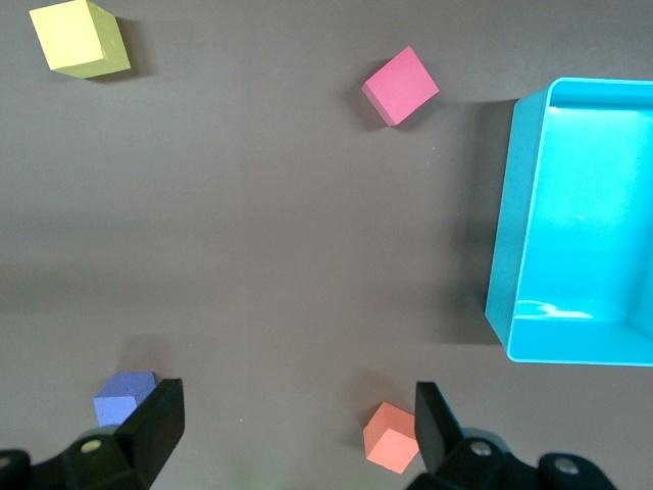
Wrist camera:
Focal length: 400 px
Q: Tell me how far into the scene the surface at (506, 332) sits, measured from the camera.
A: I'd say 483 millimetres.
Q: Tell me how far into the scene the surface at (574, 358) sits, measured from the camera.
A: I'd say 474 millimetres.
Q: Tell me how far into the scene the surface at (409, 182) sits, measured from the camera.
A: I'd say 521 millimetres.
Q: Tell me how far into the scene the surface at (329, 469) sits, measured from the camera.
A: I'd say 639 millimetres.
